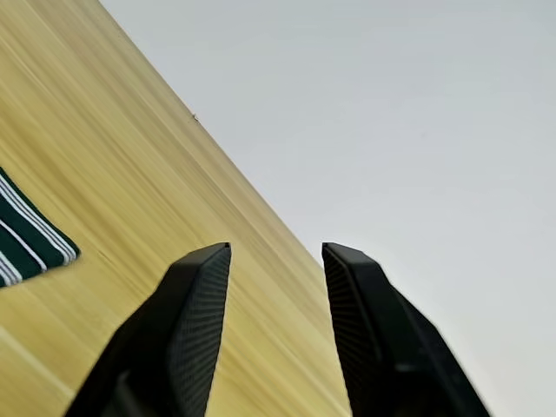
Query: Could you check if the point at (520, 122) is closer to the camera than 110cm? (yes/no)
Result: Yes.
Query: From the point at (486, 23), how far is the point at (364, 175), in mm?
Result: 383mm.
